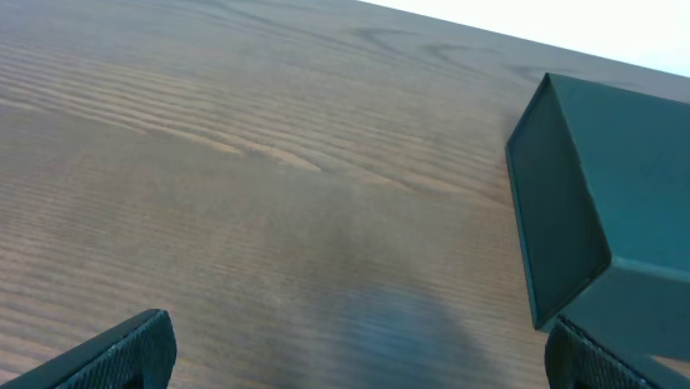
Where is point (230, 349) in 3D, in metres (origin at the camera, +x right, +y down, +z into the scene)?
(-0.061, 0.083, 0.219)

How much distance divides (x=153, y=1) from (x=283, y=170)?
30.7cm

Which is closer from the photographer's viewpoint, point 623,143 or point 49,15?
point 623,143

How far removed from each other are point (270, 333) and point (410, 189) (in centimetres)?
15.5

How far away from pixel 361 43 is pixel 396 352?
36.3cm

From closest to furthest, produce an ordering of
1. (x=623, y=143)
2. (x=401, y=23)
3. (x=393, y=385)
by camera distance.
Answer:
(x=393, y=385) < (x=623, y=143) < (x=401, y=23)

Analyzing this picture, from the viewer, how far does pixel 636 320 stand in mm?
226

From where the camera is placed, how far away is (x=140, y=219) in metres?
0.266

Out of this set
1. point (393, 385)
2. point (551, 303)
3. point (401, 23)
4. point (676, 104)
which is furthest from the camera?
point (401, 23)

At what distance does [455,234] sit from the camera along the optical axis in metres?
0.297

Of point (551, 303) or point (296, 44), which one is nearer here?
point (551, 303)

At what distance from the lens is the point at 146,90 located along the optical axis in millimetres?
356

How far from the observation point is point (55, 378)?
2.51 inches

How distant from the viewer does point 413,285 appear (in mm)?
262

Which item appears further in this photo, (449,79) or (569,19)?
(569,19)

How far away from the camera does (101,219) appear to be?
0.856 feet

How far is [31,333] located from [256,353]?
0.113 meters

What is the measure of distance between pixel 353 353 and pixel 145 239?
14.5cm

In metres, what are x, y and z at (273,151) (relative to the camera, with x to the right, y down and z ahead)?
(-0.057, -0.034, 0.327)

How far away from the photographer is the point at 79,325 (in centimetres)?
21.6

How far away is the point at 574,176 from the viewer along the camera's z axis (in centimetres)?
24.7

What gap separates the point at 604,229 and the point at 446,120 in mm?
211

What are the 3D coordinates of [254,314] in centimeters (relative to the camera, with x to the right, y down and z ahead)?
(-5.2, 6.8, 23.4)
